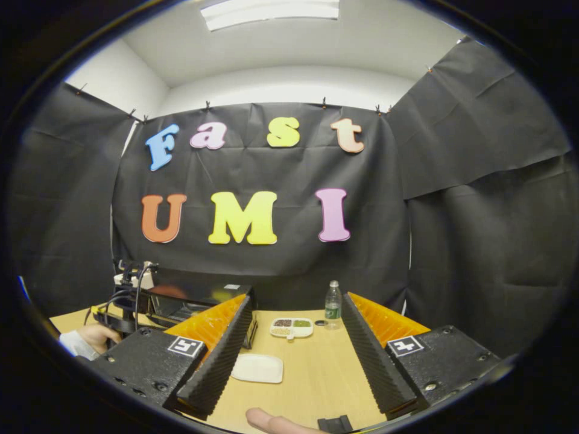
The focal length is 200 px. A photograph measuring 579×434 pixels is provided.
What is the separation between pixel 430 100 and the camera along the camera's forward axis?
60.1cm

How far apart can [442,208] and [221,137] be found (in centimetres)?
126.4

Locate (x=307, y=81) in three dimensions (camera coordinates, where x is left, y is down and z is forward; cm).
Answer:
(-14.8, -137.3, 130.8)

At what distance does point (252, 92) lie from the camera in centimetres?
124.0

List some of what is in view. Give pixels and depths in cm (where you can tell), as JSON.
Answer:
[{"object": "divided snack dish", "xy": [292, 327], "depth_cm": 61.5}, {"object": "plate", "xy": [257, 367]}]

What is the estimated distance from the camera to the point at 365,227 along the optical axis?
94.7 cm

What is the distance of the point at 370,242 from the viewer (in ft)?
3.05

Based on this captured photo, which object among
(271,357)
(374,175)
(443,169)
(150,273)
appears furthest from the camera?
(374,175)

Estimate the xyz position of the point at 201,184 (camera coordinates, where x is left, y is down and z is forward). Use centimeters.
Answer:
(48.7, -20.4, 98.3)

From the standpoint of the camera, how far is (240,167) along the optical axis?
1.02 meters

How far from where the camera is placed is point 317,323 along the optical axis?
647mm

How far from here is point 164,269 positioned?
33.76 inches

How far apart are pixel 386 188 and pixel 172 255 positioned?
1.25 m

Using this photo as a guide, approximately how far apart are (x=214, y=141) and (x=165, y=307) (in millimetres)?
1025

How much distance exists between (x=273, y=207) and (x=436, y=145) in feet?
2.92

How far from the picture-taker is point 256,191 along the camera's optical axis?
3.238 ft

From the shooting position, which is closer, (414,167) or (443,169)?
(443,169)

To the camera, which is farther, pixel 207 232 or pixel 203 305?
pixel 207 232
